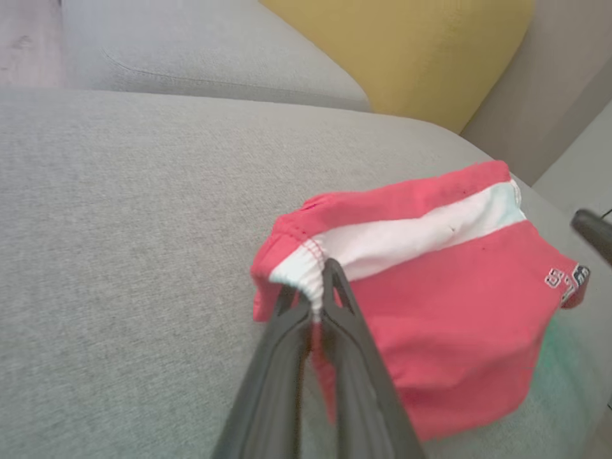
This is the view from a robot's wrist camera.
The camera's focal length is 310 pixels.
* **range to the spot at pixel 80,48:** 51.8 centimetres.
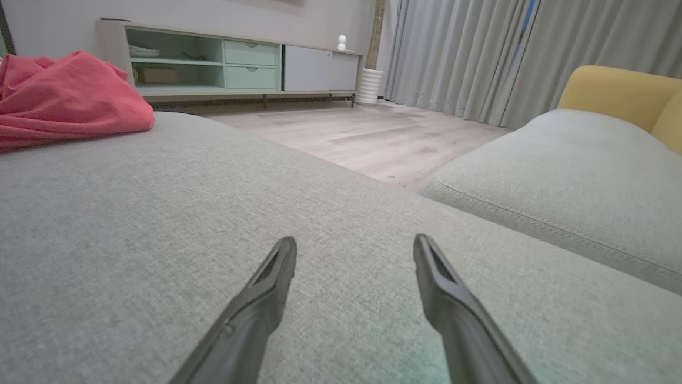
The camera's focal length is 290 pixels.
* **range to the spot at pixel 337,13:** 297.0 centimetres.
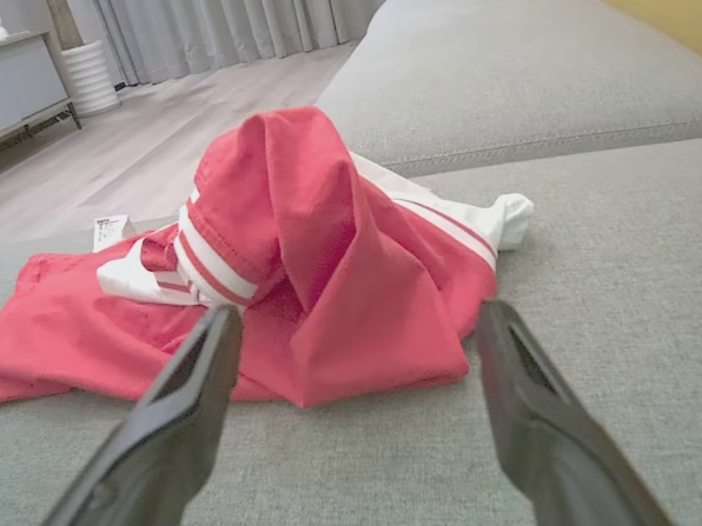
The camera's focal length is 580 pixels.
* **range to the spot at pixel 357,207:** 20.6 centimetres.
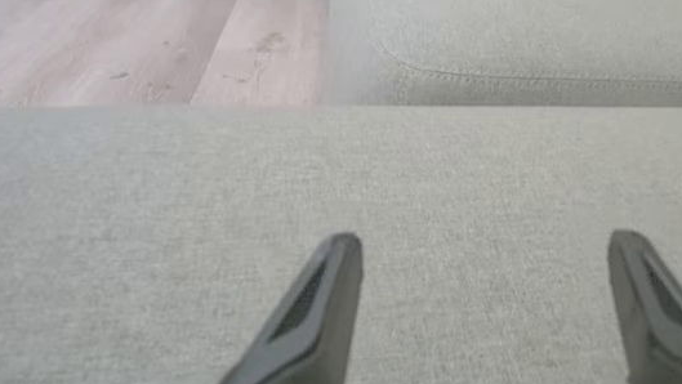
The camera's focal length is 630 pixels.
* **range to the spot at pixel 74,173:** 27.9 centimetres.
